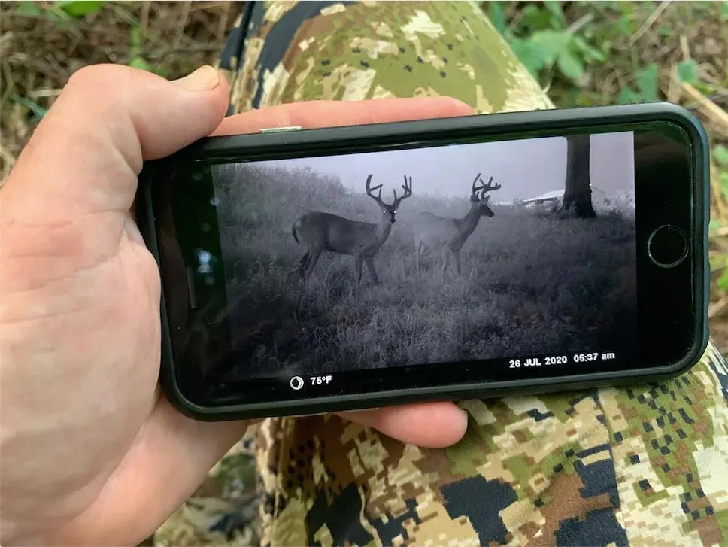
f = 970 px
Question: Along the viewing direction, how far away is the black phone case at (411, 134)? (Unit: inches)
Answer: 9.8 in.

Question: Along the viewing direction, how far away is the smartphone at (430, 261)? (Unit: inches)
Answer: 10.0 in.

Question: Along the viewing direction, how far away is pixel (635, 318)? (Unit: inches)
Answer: 10.1 in.

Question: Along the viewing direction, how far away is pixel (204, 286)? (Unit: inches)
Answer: 10.0 in.

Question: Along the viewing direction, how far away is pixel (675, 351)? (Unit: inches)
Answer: 10.1 in.

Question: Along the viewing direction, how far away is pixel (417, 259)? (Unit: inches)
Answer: 10.0 in.

